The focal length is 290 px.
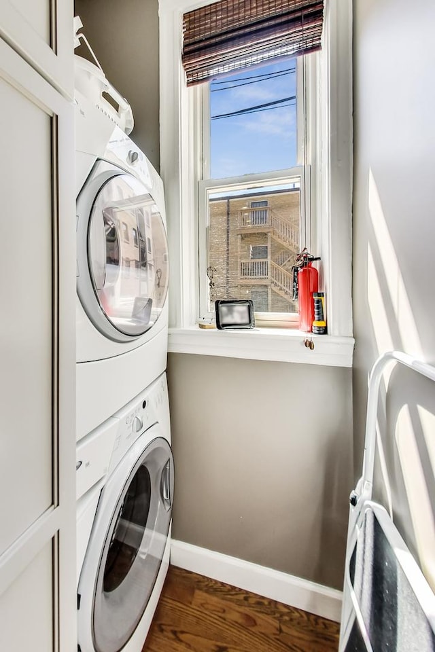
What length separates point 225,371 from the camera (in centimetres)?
127

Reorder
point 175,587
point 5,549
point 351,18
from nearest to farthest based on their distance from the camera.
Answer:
point 5,549
point 351,18
point 175,587

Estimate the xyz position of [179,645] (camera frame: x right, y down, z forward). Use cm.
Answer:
(-14, 117, 105)

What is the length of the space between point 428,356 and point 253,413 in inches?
30.2

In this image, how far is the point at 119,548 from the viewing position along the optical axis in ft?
2.92

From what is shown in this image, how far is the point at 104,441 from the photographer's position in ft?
2.46

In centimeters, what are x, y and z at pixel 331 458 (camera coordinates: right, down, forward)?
(45, 53, 114)

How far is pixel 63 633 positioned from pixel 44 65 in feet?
3.14

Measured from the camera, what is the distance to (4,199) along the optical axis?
39 cm

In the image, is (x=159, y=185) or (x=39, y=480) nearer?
(x=39, y=480)

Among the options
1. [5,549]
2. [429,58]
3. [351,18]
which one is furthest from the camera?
[351,18]

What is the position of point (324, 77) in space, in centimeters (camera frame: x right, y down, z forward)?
(43, -99, 114)

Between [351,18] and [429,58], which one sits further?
[351,18]

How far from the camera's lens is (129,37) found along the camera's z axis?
1.36 metres

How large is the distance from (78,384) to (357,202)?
1077mm

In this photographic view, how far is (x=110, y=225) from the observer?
2.52 ft

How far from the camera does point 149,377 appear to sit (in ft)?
3.52

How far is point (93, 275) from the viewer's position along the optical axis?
0.70 meters

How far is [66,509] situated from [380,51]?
138 centimetres

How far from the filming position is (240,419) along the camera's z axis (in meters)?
1.26

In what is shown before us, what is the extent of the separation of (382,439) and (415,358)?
0.34 meters

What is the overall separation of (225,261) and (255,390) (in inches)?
25.6

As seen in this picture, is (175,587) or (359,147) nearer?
(359,147)
